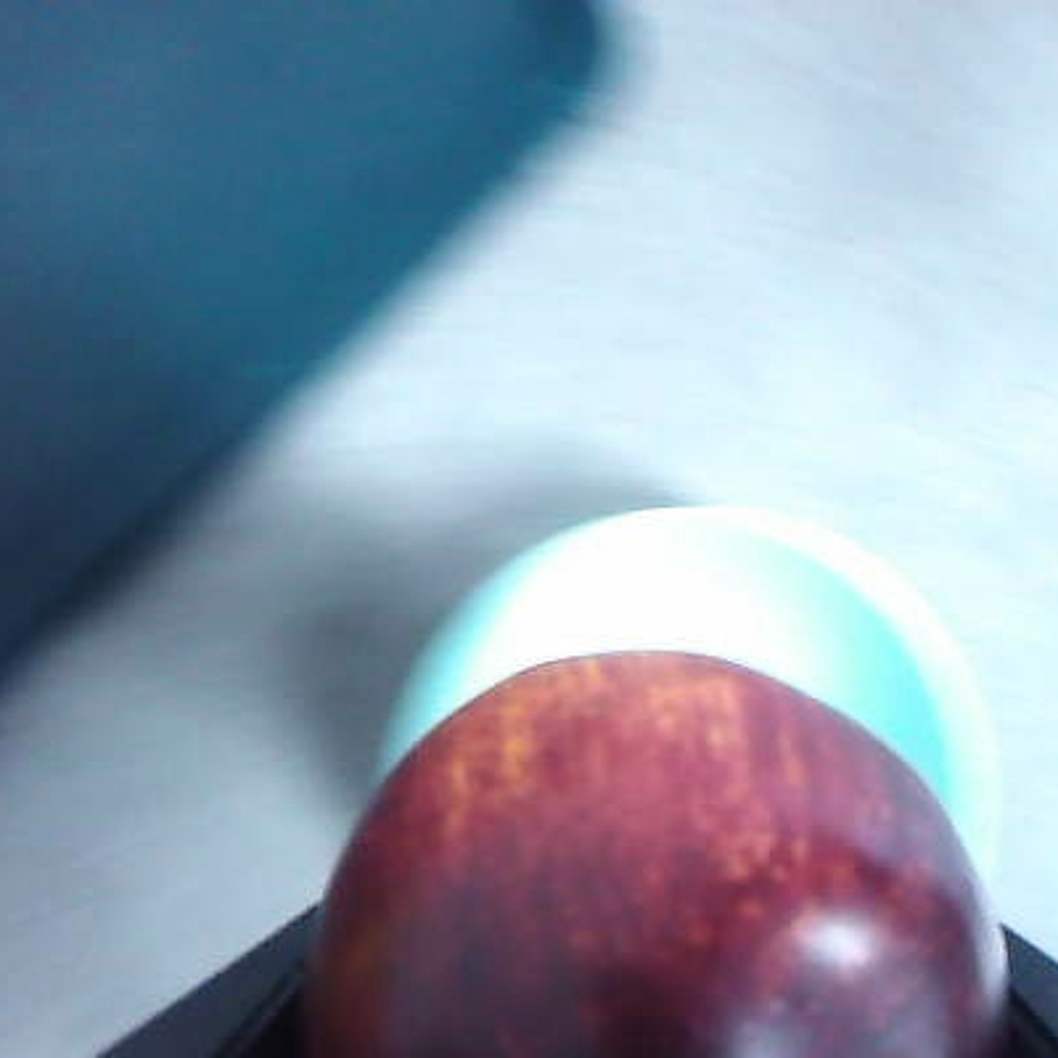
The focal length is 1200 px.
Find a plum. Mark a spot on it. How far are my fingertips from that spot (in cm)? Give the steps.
Where the fingertips would meet: pixel (651, 924), depth ≈ 12.3 cm
Plum: pixel (649, 966), depth ≈ 8.2 cm
Forward = object depth - fingertip depth = 8.2 - 12.3 = -4.1 cm
Right of the fingertips ≈ 0.0 cm
Down from the fingertips ≈ -0.7 cm
Distance = sqrt(forward^2 + right^2 + down^2) = sqrt((-4.1)^2 + 0.0^2 + (-0.7)^2) = 4.2 cm
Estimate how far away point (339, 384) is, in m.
0.289
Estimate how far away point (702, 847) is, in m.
0.086
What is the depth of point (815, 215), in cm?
33.6
